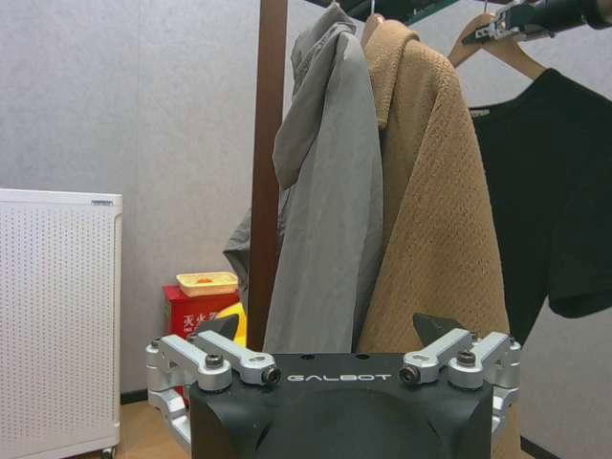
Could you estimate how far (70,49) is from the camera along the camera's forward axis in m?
1.340

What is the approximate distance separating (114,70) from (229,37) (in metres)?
0.543

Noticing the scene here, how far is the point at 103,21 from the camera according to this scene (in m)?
1.389

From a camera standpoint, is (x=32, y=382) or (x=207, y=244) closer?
(x=32, y=382)

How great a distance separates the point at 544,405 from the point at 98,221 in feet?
6.247

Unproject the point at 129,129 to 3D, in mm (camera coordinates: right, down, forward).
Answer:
(-726, -417, 1480)

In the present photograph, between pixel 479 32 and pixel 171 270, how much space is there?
4.799 ft

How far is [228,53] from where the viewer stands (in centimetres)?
163.2

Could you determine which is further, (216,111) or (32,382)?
(216,111)

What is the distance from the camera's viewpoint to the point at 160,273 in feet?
5.172

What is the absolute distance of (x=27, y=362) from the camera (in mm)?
1156

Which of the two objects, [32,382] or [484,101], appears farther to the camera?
[484,101]

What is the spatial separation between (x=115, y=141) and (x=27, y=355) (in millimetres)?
861

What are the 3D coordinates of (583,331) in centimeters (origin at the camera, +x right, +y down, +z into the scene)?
(110.7, 40.8, 132.3)

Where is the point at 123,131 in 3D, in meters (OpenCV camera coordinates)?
(-0.745, -0.405, 1.468)

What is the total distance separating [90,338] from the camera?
1245mm

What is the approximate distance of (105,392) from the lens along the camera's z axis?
4.265ft

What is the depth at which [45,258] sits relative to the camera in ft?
3.751

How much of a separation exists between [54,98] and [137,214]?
535 millimetres

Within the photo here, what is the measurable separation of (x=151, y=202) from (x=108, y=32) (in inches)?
28.08

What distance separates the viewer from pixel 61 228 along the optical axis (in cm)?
114.5
